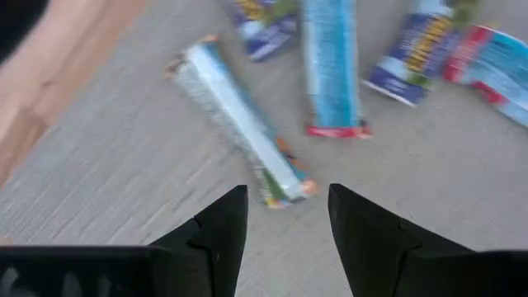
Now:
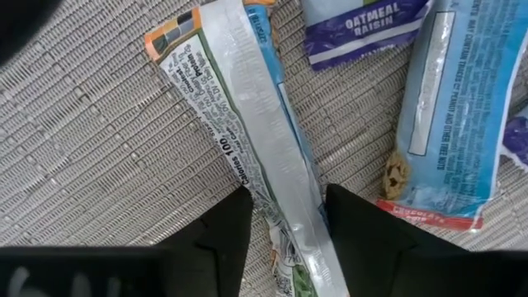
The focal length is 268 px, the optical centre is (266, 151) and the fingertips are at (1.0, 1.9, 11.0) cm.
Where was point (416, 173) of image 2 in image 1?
[318, 106]
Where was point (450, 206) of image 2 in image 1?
[342, 122]
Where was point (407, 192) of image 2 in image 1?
[319, 118]
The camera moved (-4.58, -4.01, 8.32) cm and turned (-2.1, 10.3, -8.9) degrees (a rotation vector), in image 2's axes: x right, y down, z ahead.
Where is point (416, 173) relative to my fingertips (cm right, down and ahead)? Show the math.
Match in image 1: (318, 106)
Lens distortion: small
Corrected for the turn = (318, 106) rotated by (2.1, -10.3, 8.9) degrees = (277, 102)
Parallax in x = 277 - 416 = -139 px
Pixels from centre = 277 - 266 = 11 px
Depth = (focal length · move right - pixels from centre · move ahead) / parallax = (268 · (-4.58) - 11 · 8.32) / (-139) = (-1227.44 - 91.52) / (-139) = -1318.96 / (-139) = 9.5 cm
Right of the camera = (x - centre x) · depth / focal length = (416 - 266) · 9.5 / 268 = 5.3 cm
Down from the camera = (y - centre y) · depth / focal length = (173 - 151) · 9.5 / 268 = 0.8 cm
Offset = (right, down, depth) - fingertips = (5.3, 0.8, 9.5) - (1.0, 1.9, 11.0) = (4.3, -1.1, -1.5) cm
Between the fingers? maybe
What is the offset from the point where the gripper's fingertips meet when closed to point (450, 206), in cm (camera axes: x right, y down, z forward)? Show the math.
Match in image 1: (342, 122)
Lens distortion: small
Corrected for the turn = (342, 122) rotated by (2.1, -10.3, 8.9) degrees = (296, 121)
Parallax in x = 296 - 450 = -154 px
Pixels from centre = 296 - 266 = 30 px
Depth = (focal length · move right - pixels from centre · move ahead) / parallax = (268 · (-4.58) - 30 · 8.32) / (-154) = (-1227.44 - 249.6) / (-154) = -1477.04 / (-154) = 9.6 cm
Right of the camera = (x - centre x) · depth / focal length = (450 - 266) · 9.6 / 268 = 6.6 cm
Down from the camera = (y - centre y) · depth / focal length = (206 - 151) · 9.6 / 268 = 2.0 cm
Offset = (right, down, depth) - fingertips = (6.6, 2.0, 9.6) - (1.0, 1.9, 11.0) = (5.6, 0.1, -1.4) cm
Between the fingers? no
